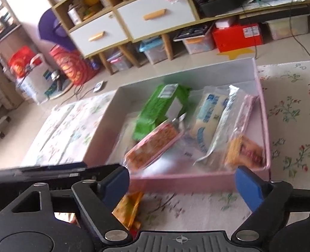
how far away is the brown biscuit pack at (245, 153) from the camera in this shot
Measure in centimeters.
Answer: Maybe 21.9 cm.
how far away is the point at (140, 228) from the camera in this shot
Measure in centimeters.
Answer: Maybe 25.6 cm.
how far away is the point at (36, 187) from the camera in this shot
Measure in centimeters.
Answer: Maybe 8.6 cm.
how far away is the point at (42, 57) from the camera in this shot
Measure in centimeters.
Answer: Maybe 164.0 cm.
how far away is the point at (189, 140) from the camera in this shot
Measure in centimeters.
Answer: Maybe 29.5 cm.
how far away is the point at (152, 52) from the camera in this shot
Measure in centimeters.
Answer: Maybe 122.6 cm.
